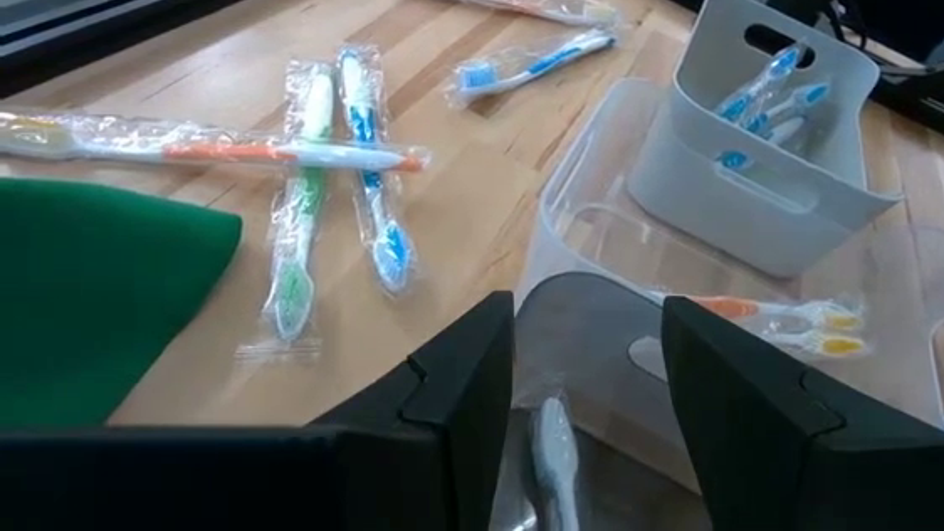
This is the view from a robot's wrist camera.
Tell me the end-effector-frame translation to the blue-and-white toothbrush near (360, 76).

0.121m to the left, 0.032m up, 0.246m forward

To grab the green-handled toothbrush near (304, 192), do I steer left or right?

left

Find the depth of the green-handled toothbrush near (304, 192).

approximately 0.262m

